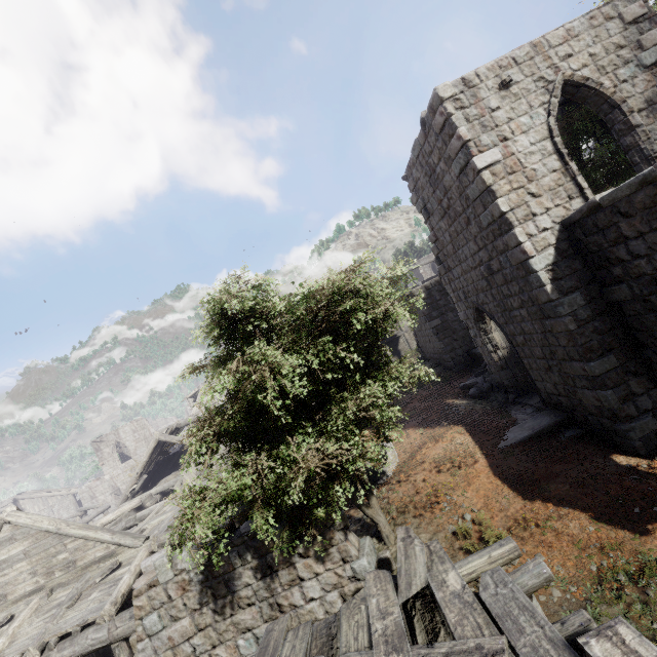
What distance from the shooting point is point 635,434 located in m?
7.80

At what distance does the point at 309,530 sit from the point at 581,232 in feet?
30.0

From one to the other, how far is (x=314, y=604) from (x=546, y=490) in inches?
233

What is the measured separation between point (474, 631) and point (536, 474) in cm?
598

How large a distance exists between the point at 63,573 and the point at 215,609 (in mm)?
8841

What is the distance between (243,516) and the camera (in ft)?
41.4

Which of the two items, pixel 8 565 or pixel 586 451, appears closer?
pixel 586 451

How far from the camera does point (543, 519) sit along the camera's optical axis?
24.0ft

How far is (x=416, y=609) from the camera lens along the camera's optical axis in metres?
4.59

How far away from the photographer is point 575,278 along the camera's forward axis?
8125mm

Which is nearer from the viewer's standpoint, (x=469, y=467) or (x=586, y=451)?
(x=586, y=451)

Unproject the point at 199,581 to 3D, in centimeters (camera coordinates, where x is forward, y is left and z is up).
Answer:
(700, 275, -539)

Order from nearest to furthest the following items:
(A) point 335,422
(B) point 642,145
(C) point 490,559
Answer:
(C) point 490,559, (A) point 335,422, (B) point 642,145

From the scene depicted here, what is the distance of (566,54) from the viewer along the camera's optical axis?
8.49m

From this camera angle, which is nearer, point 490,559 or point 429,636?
point 429,636

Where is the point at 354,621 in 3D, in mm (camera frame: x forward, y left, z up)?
(4867, -388, -4342)

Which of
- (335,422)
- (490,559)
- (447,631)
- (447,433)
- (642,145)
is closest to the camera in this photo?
(447,631)

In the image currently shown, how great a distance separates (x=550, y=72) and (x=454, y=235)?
15.2ft

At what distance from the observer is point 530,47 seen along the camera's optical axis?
8531mm

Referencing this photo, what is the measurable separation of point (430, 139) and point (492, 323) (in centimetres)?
703

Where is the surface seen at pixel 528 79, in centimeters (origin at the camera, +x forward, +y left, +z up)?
(848, -515, 642)

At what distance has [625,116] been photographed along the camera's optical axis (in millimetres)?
8320

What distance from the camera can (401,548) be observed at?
5727mm
